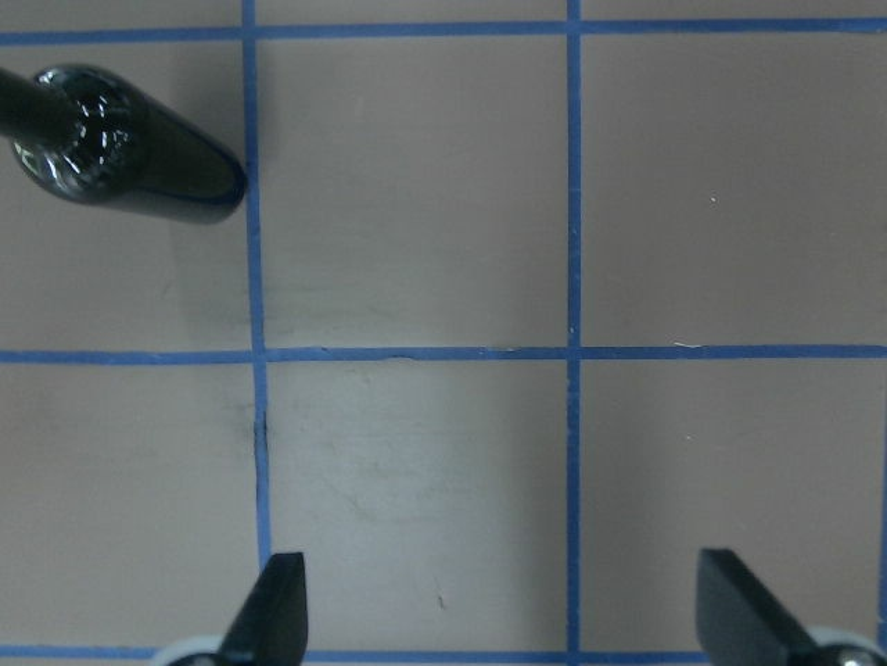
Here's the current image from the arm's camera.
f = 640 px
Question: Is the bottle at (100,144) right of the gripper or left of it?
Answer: Left

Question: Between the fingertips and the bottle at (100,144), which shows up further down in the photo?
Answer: The fingertips

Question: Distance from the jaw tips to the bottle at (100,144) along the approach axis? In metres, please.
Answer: 0.168 m

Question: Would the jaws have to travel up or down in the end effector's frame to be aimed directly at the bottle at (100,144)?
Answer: Up

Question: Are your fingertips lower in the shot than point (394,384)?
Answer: Yes

